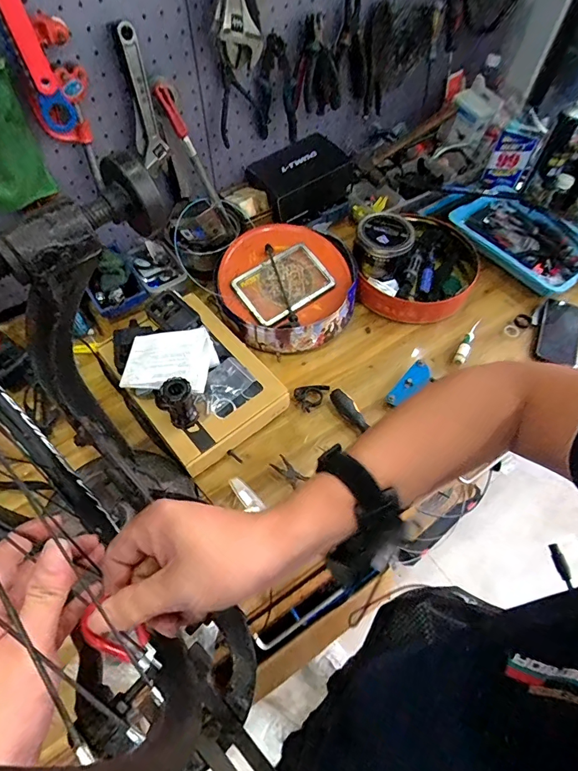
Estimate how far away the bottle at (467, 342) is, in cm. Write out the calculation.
Edges: (478, 320), (457, 365)
Actual size parallel to the image plane ≈ 10.1 cm
Size in pixels = √((478 − 457)² + (365 − 320)²) = 50 px
Focal length ≈ 420 px
Depth = focal length × actual size ÷ size in pixels = 420 × 10.1 ÷ 50 = 84.8 cm
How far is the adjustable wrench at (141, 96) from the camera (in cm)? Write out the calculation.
Edges: (117, 23), (158, 167)
Actual size parallel to the image plane ≈ 25.5 cm
Size in pixels = √((158 − 117)² + (167 − 23)²) = 150 px
Depth = focal length × actual size ÷ size in pixels = 420 × 25.5 ÷ 150 = 71.4 cm
